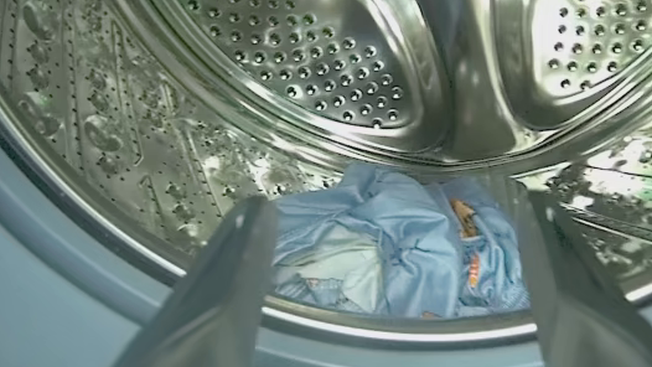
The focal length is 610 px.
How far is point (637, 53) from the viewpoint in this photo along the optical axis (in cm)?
44.0

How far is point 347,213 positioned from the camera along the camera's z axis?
0.37 metres

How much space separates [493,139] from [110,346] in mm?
356

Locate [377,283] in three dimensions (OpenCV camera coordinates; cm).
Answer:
(2.8, 5.4, 33.8)

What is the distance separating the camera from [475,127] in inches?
19.38

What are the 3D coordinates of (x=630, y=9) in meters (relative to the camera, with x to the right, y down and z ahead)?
(0.228, -0.129, 0.421)

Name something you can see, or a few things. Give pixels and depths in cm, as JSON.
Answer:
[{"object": "drum", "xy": [467, 45], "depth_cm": 44.7}]

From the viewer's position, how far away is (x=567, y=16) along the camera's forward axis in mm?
428

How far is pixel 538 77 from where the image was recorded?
46.1cm

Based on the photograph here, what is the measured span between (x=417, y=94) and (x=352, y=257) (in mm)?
186

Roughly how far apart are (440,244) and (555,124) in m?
0.20

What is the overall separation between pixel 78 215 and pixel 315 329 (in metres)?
0.10

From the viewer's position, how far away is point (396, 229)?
361mm

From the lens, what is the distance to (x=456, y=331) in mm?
257

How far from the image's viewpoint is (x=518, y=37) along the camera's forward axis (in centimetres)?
43.6
